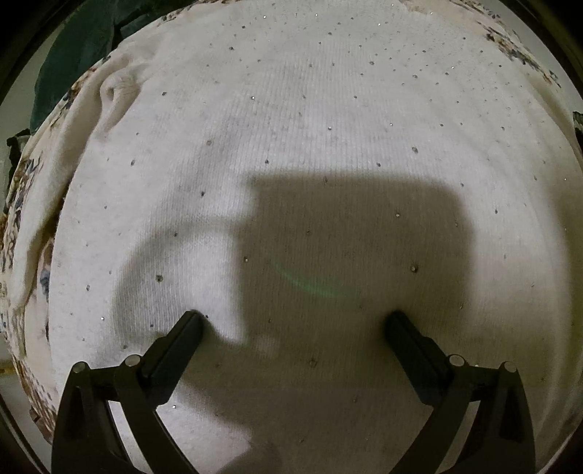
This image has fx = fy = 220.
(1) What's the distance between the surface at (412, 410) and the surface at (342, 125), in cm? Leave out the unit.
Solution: 15.9
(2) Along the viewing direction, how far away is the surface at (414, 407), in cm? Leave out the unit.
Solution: 8.6
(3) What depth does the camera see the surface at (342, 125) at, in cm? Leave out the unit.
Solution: 10.3
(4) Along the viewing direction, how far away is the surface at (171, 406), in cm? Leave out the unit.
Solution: 9.4
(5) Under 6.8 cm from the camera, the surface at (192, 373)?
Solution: No
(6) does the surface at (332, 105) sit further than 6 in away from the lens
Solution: No
